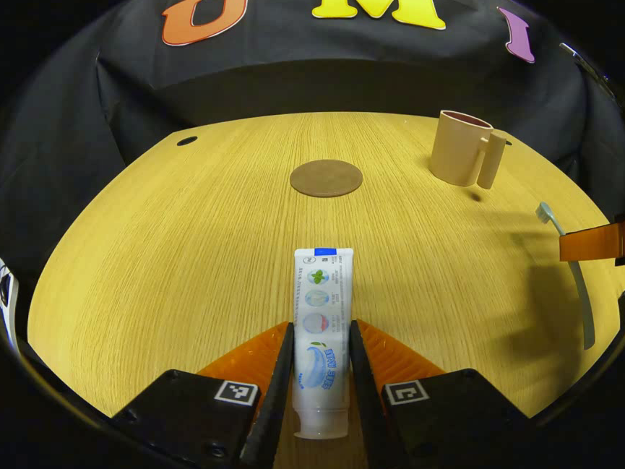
**Are the camera and the point at (260, 351) separated by more than 5 centimeters?**
yes

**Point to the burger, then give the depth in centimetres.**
No burger in view, so I can't say.

**What's the depth of the point at (219, 336) in this frame?**
~13.3 centimeters

**Where in the image can you see a round brown coaster?**
(326, 178)

**Any idea how far the point at (291, 345) is from the wooden desktop near (183, 257)?**
~13.3 centimeters

**Locate the cup with one point.**
(464, 157)

